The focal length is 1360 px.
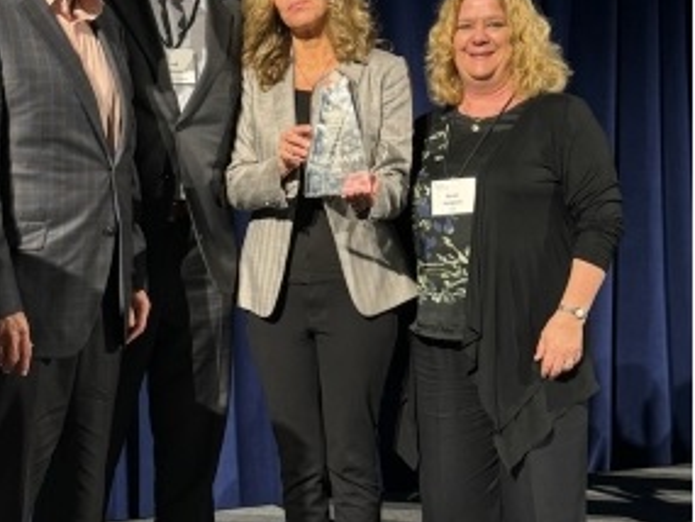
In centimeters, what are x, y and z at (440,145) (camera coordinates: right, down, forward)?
(16, -21, 244)

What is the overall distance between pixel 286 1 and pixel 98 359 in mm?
689

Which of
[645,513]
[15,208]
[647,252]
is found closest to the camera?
[15,208]

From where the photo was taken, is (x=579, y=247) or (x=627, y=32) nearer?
(x=579, y=247)

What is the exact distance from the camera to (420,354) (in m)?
2.46

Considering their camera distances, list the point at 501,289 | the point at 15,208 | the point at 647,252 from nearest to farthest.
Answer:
the point at 15,208, the point at 501,289, the point at 647,252

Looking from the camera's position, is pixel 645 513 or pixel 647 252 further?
pixel 647 252

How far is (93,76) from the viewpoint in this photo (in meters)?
2.11

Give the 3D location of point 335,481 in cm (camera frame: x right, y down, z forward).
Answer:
(-2, 38, 234)

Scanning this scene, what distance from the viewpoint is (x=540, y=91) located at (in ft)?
7.92

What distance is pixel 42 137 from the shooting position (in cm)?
199

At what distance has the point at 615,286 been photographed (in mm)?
4959

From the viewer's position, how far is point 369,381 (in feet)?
7.65

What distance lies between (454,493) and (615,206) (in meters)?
0.59

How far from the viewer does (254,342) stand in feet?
7.73

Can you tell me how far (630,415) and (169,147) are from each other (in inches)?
121

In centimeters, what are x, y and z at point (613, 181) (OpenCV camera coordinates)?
(45, -14, 238)

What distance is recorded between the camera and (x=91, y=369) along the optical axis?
2.13 metres

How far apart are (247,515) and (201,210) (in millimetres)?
1925

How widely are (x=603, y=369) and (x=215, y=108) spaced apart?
291cm

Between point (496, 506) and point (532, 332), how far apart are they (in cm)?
34

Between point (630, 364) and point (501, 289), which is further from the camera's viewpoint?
point (630, 364)

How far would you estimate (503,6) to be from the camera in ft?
7.92
